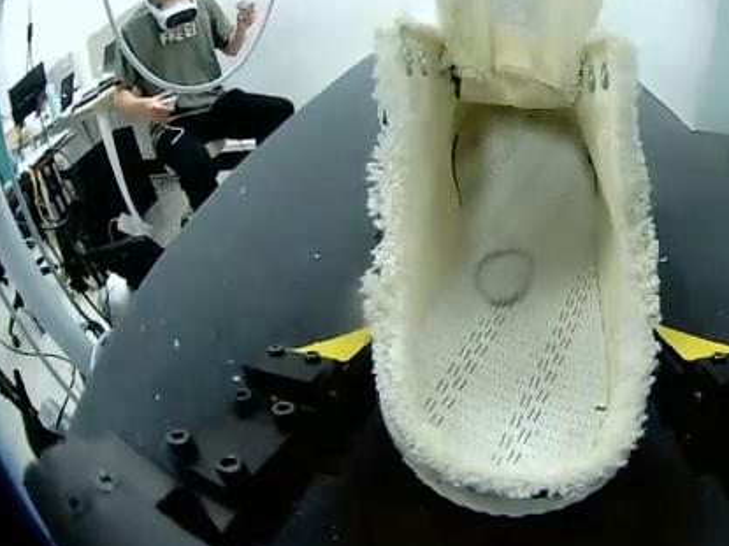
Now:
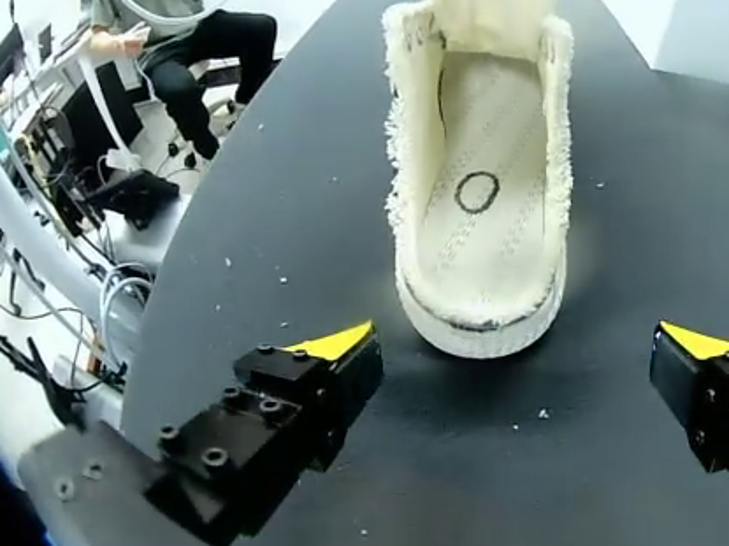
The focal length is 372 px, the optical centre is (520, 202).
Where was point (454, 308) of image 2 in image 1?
[472, 467]
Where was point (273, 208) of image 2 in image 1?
[239, 285]
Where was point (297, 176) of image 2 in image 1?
[273, 250]
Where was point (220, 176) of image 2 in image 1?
[189, 241]
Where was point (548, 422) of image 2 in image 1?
out of view
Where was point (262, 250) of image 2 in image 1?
[219, 336]
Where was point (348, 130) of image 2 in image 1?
[341, 200]
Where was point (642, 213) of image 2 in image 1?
[717, 290]
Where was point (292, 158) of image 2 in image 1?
[271, 229]
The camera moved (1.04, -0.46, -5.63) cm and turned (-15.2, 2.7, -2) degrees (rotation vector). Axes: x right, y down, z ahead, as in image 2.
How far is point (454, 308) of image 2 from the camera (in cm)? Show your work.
In image 1: (472, 467)
Lens distortion: too large to triangulate
Depth: about 12.1 cm
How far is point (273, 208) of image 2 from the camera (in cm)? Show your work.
In image 1: (239, 285)
Lens distortion: too large to triangulate
Depth: about 19.1 cm
